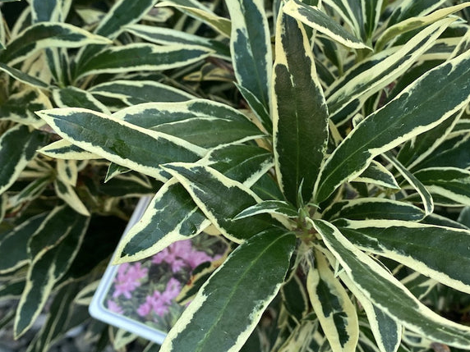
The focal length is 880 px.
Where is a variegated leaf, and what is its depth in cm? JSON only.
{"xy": [207, 340], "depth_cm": 32.1}
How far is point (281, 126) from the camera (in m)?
0.36
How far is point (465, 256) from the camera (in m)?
0.34
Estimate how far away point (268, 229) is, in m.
0.36
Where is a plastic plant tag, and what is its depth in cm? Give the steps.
Location: (154, 284)
Edges: (103, 322), (215, 236)
Apparent span = √((215 − 103)² + (322 − 236)²) = 141 px
Physical span ≈ 7.4 cm
Distance from the camera = focal length × physical span ÷ apparent span = 880 × 7.4 ÷ 141 = 46.2 cm
